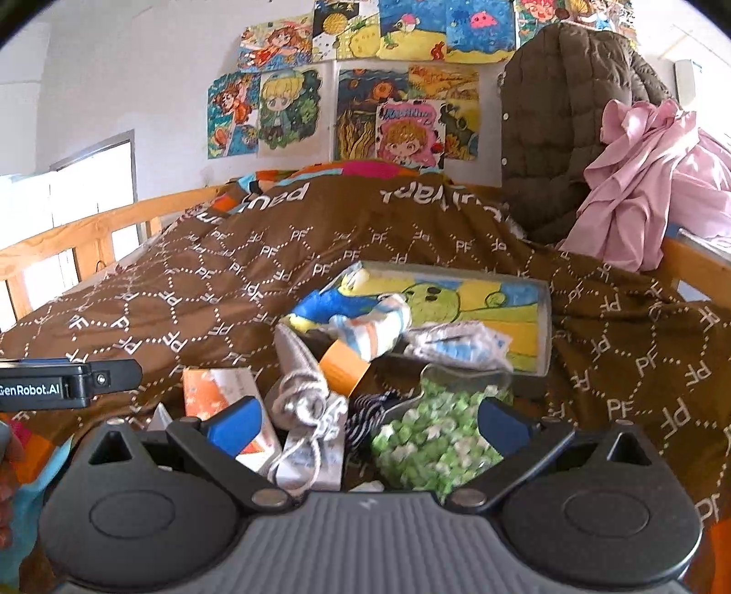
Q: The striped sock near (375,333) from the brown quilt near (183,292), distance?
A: 35.3 centimeters
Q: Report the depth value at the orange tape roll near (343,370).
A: 29.9 centimeters
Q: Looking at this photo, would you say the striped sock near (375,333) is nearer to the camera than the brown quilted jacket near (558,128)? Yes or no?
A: yes
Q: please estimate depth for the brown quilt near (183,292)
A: 50.9 centimeters
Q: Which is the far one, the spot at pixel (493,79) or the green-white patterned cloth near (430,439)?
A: the spot at pixel (493,79)
